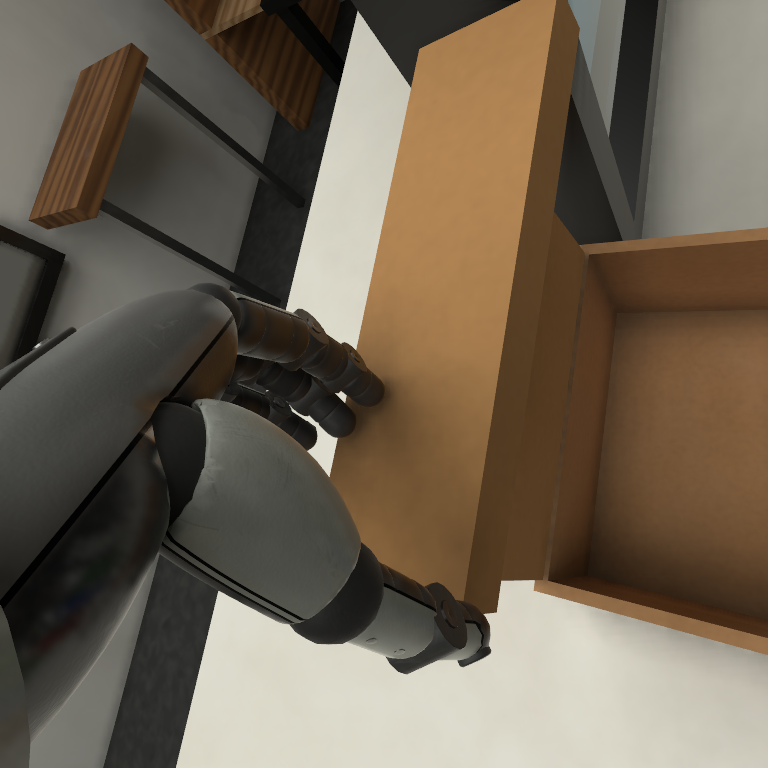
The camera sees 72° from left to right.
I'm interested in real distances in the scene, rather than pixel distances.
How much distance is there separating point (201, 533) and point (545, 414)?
0.284 m

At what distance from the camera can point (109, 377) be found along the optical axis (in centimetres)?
7.1

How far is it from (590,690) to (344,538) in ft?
1.371

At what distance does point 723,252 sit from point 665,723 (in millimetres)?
330

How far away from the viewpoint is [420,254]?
0.621 ft

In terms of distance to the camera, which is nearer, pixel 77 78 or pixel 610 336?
pixel 610 336

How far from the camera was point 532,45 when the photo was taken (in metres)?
0.183

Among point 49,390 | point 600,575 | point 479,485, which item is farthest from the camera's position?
point 600,575

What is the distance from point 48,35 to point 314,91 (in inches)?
34.95

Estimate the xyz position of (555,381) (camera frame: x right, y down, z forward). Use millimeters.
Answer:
(110, -2, 339)

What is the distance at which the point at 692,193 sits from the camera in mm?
465

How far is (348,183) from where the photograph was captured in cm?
71.0

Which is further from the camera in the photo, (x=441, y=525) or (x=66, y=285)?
(x=66, y=285)

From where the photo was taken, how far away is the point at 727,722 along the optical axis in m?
0.360

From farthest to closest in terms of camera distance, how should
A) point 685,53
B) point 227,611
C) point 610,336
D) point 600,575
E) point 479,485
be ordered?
point 227,611, point 685,53, point 610,336, point 600,575, point 479,485

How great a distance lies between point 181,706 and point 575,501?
1.683 meters

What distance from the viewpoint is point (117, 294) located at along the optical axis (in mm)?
1664

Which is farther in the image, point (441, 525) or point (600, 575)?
point (600, 575)

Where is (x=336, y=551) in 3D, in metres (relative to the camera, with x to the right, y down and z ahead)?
(-0.008, 0.027, 0.085)

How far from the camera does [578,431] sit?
0.376 meters

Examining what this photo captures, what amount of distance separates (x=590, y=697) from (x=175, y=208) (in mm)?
1861

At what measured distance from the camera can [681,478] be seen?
1.330ft

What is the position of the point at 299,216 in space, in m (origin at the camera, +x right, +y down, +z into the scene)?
(-0.306, -0.606, 1.912)
